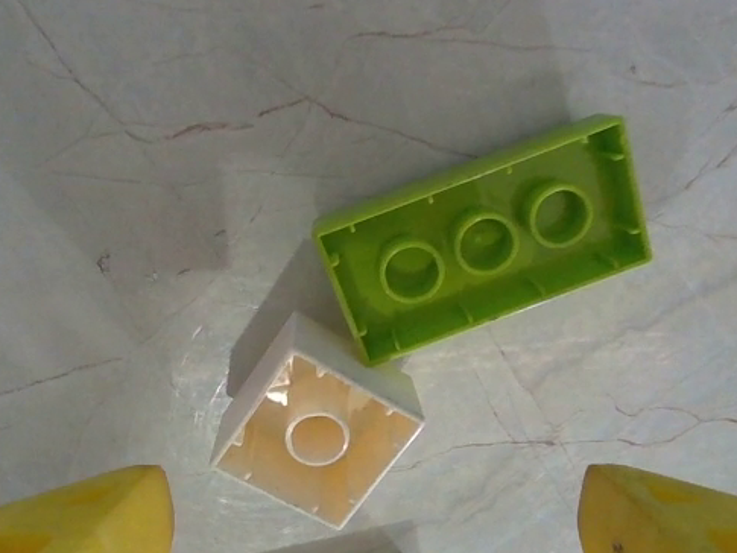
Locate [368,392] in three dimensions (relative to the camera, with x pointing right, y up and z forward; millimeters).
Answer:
(0, -22, 115)

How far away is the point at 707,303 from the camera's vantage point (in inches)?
5.64

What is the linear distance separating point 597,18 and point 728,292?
0.073 m

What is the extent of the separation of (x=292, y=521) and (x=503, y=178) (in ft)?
0.329

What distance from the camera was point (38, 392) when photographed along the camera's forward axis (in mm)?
134

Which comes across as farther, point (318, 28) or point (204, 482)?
point (204, 482)

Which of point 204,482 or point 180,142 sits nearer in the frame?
point 180,142

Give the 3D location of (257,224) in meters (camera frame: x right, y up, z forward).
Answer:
(-0.023, 0.011, 0.127)

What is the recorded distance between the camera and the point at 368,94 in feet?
0.394

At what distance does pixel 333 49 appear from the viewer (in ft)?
0.383

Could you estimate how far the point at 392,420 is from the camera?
4.70 inches

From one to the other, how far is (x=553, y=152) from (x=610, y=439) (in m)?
0.080

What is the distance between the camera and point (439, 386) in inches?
5.65

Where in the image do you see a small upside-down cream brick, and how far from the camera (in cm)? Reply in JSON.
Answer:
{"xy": [319, 438], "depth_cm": 12.1}

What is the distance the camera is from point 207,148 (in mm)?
121

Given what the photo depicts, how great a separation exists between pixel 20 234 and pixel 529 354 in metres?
0.116

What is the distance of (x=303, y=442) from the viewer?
12.0cm
